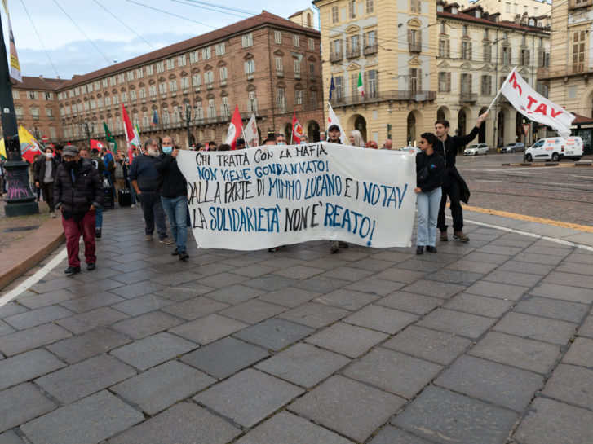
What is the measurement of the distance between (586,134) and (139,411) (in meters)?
37.2

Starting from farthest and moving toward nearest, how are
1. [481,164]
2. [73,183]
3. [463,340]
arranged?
[481,164], [73,183], [463,340]

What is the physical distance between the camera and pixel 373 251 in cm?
611

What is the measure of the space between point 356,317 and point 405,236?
101 inches

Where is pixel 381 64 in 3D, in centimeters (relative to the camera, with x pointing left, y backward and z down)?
(-734, -4003, -1366)

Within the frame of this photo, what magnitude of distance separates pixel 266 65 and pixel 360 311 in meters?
46.1

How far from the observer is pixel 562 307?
3.81 metres

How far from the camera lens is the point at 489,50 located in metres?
47.7

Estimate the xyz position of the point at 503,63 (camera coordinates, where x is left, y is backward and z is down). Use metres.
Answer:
(-21.85, -49.12, -16.80)

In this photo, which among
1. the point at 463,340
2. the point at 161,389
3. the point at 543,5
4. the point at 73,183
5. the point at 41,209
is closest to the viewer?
the point at 161,389

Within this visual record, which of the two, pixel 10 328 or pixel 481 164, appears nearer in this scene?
pixel 10 328

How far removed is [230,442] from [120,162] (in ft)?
46.3

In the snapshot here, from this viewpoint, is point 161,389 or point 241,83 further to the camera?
point 241,83

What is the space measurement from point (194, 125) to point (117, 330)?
54.9 meters

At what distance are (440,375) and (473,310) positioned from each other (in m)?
1.22

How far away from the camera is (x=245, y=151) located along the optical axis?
6352mm

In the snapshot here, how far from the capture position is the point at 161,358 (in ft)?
10.2

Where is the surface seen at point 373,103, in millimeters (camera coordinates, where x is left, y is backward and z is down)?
(-6791, -40515, -10465)

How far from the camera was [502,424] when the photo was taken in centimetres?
230

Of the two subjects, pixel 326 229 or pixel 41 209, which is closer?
pixel 326 229

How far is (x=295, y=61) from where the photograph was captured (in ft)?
162

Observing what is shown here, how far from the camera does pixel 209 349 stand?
325 centimetres

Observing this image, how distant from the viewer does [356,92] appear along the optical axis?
42.2m
